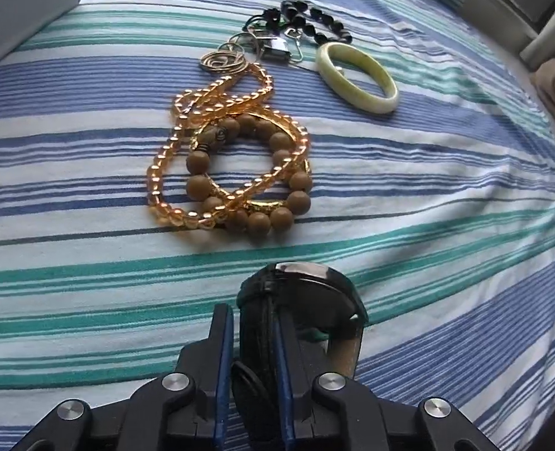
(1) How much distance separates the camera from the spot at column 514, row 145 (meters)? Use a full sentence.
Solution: The spot at column 514, row 145 lies at roughly 0.367m from the camera.
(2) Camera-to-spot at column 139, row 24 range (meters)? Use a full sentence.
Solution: From the lens, the spot at column 139, row 24 is about 0.208m away.
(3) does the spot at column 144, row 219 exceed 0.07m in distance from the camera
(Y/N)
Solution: Y.
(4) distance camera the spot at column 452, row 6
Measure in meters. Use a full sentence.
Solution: Along the camera's viewing axis, the spot at column 452, row 6 is 0.652m out.
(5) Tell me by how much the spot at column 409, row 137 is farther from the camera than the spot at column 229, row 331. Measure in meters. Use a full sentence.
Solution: The distance from the camera to the spot at column 409, row 137 exceeds that to the spot at column 229, row 331 by 0.153m.
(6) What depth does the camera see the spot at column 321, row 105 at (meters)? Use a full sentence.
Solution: The depth of the spot at column 321, row 105 is 0.230m.
